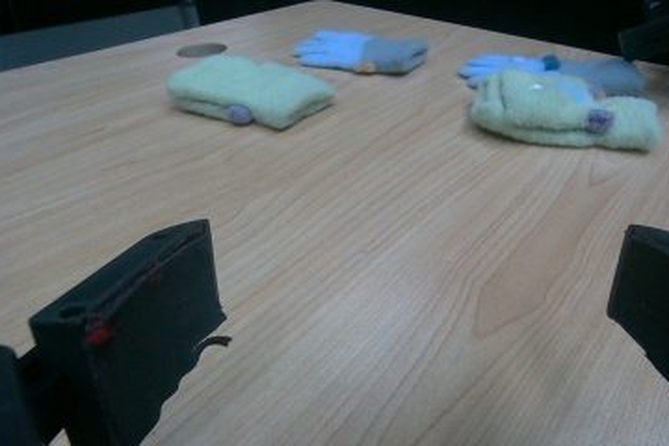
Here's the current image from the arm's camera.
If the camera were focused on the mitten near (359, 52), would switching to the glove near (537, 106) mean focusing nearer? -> yes
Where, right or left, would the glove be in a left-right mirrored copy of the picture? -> left
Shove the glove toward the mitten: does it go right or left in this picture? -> left
